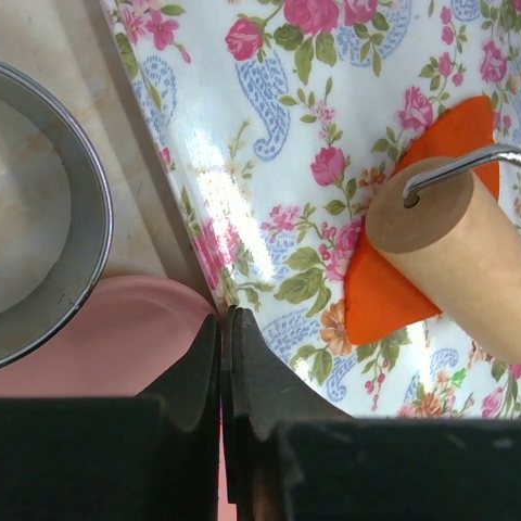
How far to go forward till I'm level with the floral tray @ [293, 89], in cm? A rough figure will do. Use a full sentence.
Ignoring sideways offset, the floral tray @ [293, 89] is ahead of the fingertips along the gripper's axis by 7 centimetres.
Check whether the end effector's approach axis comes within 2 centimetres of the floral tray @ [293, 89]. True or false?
False
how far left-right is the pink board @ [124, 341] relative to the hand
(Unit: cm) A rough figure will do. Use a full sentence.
Relative to the jaws, the side-to-side position of the pink board @ [124, 341] is 3 centimetres left.
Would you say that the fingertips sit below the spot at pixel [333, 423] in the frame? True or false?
False.
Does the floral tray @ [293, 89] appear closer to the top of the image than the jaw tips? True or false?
True.
